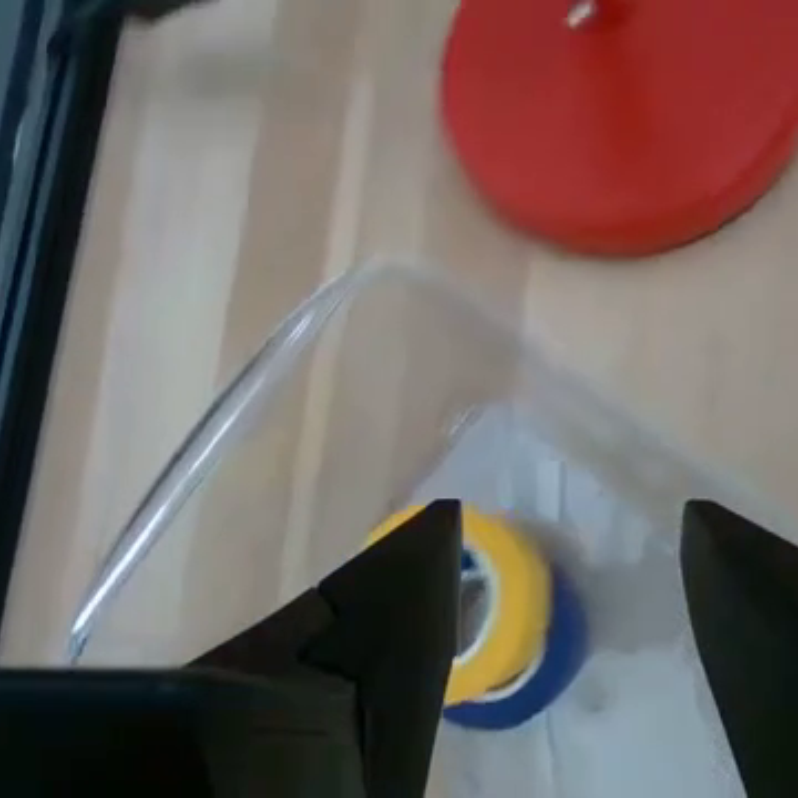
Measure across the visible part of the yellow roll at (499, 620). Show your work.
Actual size ≈ 4.7 cm
Endpoints: (494, 685), (508, 526)
Size in the image = √((508 - 494)² + (685 - 526)²) = 160 px
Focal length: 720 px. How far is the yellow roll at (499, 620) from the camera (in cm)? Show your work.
Distance = focal length · actual size / size in the image = 720 · 4.7 / 160 = 21.1 cm
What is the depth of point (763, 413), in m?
0.257
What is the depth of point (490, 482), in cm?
28.0
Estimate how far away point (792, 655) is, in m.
0.072
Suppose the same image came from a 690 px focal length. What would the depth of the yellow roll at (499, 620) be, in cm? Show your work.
Distance = focal length · actual size / size in the image = 690 · 4.7 / 160 = 20.3 cm
